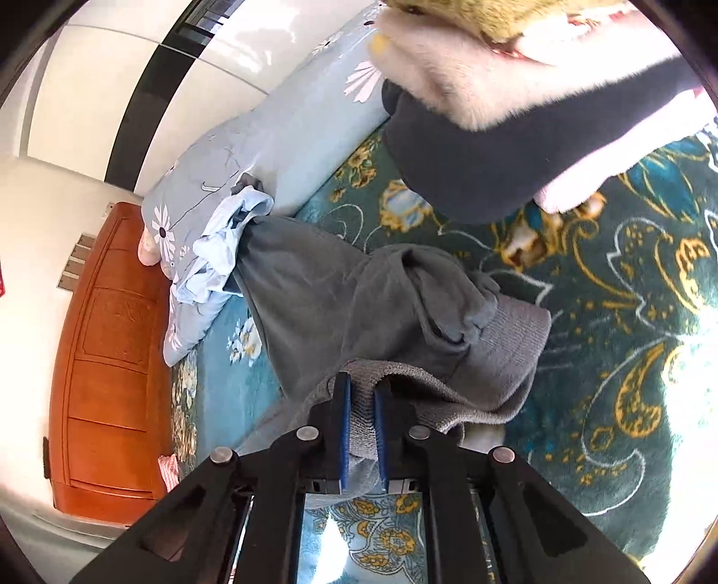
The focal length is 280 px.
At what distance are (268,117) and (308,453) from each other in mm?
1126

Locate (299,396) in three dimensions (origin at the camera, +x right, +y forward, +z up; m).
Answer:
(-0.066, 0.301, -0.099)

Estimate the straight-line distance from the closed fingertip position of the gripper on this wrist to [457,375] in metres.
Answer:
0.067

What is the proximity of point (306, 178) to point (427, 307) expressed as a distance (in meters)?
0.360

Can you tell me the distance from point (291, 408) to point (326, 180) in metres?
0.355

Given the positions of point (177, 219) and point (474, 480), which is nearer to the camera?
point (474, 480)

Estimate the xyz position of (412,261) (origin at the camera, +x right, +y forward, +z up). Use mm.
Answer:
(40, 197, 35)

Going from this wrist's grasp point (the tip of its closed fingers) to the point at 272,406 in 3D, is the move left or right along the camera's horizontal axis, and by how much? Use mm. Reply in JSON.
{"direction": "left", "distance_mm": 119}

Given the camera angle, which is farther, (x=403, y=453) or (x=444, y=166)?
(x=444, y=166)

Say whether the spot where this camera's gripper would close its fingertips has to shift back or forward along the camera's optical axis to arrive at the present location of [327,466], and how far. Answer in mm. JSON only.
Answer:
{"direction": "back", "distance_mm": 63}

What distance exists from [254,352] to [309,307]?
7.58 inches

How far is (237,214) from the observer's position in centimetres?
45.6

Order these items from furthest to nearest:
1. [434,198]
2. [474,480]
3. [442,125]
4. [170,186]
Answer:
[170,186] → [434,198] → [442,125] → [474,480]

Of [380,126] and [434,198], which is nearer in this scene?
[434,198]

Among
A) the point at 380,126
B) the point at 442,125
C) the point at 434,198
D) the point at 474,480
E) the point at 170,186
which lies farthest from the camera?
the point at 170,186

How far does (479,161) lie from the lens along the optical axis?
14.0cm

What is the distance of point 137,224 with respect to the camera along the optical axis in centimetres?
121.4

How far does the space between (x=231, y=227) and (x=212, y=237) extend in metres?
0.082

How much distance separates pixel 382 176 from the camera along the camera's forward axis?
330 mm

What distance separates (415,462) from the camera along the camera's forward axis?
0.224ft

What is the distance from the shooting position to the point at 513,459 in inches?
2.36

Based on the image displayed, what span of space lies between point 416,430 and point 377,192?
31.4 cm

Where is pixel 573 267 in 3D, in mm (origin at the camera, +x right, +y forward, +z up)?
(152, 150, 30)

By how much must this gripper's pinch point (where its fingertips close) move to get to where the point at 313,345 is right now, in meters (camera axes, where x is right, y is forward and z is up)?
(-0.054, 0.194, -0.006)

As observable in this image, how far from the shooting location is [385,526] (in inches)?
8.06

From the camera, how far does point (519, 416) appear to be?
0.158 metres

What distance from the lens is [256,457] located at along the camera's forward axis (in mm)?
68
